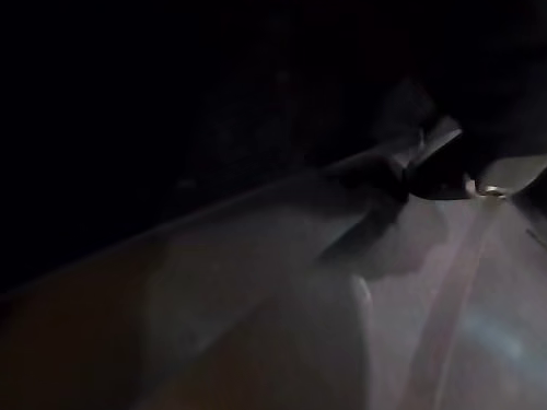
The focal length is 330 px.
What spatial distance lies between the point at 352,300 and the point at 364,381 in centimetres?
1.8

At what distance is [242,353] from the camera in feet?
0.20

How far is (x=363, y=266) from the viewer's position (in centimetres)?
8.8

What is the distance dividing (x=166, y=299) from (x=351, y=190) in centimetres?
5.9

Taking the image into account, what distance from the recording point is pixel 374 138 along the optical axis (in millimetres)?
93

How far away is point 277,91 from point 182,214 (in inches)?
1.30

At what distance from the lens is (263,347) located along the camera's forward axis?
65 millimetres

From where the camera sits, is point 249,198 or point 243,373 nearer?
point 243,373

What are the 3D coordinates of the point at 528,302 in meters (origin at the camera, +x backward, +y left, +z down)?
(-0.114, -0.090, 0.034)

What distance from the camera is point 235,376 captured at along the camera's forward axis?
0.196 feet

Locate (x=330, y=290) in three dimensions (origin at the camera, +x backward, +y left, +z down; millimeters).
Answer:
(-79, -14, 21)

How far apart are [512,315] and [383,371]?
0.06 meters

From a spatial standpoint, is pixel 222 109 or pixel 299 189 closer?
pixel 222 109

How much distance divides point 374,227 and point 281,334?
4.4 centimetres

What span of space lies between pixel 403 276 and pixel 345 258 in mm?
21

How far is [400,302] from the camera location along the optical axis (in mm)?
88

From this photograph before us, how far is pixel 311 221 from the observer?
8.6 centimetres

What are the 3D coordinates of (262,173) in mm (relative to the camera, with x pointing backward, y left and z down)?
(-82, 3, -8)

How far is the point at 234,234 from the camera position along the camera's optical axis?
75mm

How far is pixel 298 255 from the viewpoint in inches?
3.16

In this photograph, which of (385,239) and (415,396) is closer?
(415,396)
